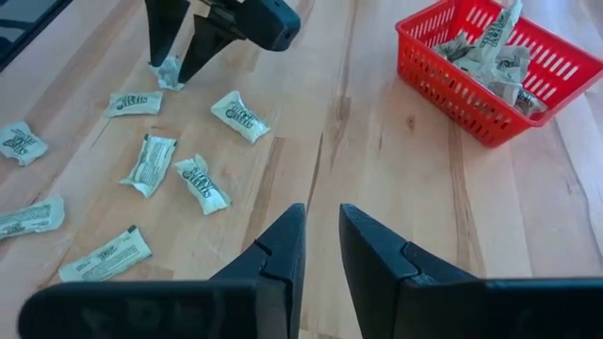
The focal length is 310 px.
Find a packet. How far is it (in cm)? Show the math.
Location: (214, 201)
Opposite edges: (186, 159), (219, 209)
Apparent size = sqrt((219 - 186)**2 + (209 - 159)**2) = 60 px
Physical size ~ 5.2 cm
Distance = focal length * physical size / apparent size = 310 * 5.2 / 60 = 26.9 cm
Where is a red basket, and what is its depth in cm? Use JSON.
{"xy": [566, 70], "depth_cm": 28.0}
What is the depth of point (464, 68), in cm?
29.8
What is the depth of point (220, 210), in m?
0.252
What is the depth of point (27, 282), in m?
0.222
